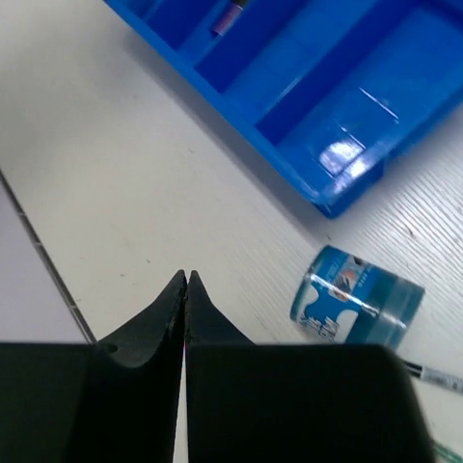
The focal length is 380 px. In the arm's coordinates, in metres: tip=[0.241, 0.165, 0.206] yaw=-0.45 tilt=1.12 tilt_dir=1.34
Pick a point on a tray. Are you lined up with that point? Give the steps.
Tray: pixel (299, 182)
Where the gripper would land if it went straight down: (288, 295)
Gap right in the picture: about 0.027 m
Gap up in the picture: about 0.070 m
Picture right, in the arm's axes = (cos(yaw), sin(yaw)) = (cos(-0.45), sin(-0.45)) = (0.900, -0.435)
Picture up, in the arm's axes = (-sin(yaw), cos(yaw)) = (0.435, 0.900)
Move = gap right * picture right + gap up * picture up = 0.027 * (0.900, -0.435) + 0.070 * (0.435, 0.900) = (0.055, 0.051) m
New position = tip + move = (0.241, 0.165) + (0.055, 0.051) = (0.296, 0.216) m
Length of the move = sqrt(0.055^2 + 0.051^2) = 0.075 m
Lined up (within 0.02 m)? 0.075 >= 0.02, so no
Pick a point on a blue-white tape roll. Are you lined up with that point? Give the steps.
Blue-white tape roll: pixel (357, 309)
Where the gripper would land if it went straight down: (288, 295)
Gap right in the picture: about 0.057 m
Gap up in the picture: about -0.012 m
Picture right, in the arm's axes = (cos(yaw), sin(yaw)) = (cos(-0.45), sin(-0.45)) = (0.900, -0.435)
Picture up, in the arm's axes = (-sin(yaw), cos(yaw)) = (0.435, 0.900)
Move = gap right * picture right + gap up * picture up = 0.057 * (0.900, -0.435) + (-0.012) * (0.435, 0.900) = (0.046, -0.036) m
New position = tip + move = (0.241, 0.165) + (0.046, -0.036) = (0.287, 0.129) m
Length of the move = sqrt(0.046^2 + (-0.036)^2) = 0.058 m
Lined up (within 0.02 m)? 0.058 >= 0.02, so no
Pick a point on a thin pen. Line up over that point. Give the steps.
Thin pen: pixel (458, 384)
Where the gripper would land if it went straight down: (288, 295)
Gap right in the picture: about 0.117 m
Gap up in the picture: about -0.063 m
Picture right, in the arm's axes = (cos(yaw), sin(yaw)) = (cos(-0.45), sin(-0.45)) = (0.900, -0.435)
Picture up, in the arm's axes = (-sin(yaw), cos(yaw)) = (0.435, 0.900)
Move = gap right * picture right + gap up * picture up = 0.117 * (0.900, -0.435) + (-0.063) * (0.435, 0.900) = (0.078, -0.108) m
New position = tip + move = (0.241, 0.165) + (0.078, -0.108) = (0.319, 0.057) m
Length of the move = sqrt(0.078^2 + (-0.108)^2) = 0.133 m
Lined up already (within 0.02 m)? 0.133 >= 0.02, so no
